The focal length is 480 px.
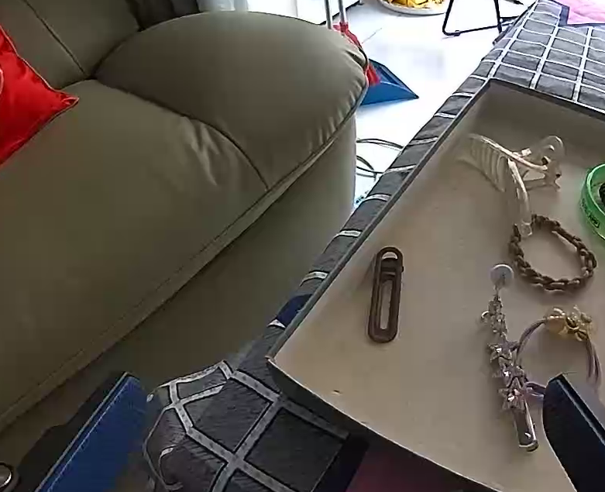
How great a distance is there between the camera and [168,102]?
62.7cm

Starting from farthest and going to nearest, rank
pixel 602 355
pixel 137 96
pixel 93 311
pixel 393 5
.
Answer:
pixel 393 5, pixel 137 96, pixel 93 311, pixel 602 355

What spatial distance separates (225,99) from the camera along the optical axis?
1.873 feet

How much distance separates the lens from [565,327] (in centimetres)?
22.3

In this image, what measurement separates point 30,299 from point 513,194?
1.555ft

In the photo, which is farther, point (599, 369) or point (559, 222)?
point (559, 222)

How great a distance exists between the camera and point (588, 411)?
0.276 ft

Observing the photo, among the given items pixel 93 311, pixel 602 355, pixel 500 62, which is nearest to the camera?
pixel 602 355

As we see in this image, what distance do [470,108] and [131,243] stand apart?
0.367 m

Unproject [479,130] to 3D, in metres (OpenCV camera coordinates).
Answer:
(0.137, -0.090, 0.348)

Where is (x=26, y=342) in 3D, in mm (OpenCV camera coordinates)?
(-299, 104, 447)

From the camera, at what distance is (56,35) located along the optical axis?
786mm

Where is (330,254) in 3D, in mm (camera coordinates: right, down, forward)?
(17, 5, 294)

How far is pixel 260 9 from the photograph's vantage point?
1.060 meters

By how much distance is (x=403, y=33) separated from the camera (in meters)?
1.757

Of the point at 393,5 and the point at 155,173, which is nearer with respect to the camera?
the point at 155,173

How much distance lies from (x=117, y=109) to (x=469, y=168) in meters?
0.517

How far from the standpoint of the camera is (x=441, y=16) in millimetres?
1854

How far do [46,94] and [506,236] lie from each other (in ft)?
2.385

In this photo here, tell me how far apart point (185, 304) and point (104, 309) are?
10.6 cm

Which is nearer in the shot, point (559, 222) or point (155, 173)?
point (559, 222)

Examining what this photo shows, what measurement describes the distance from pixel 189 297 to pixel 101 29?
2.124 feet

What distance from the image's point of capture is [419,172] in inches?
11.52
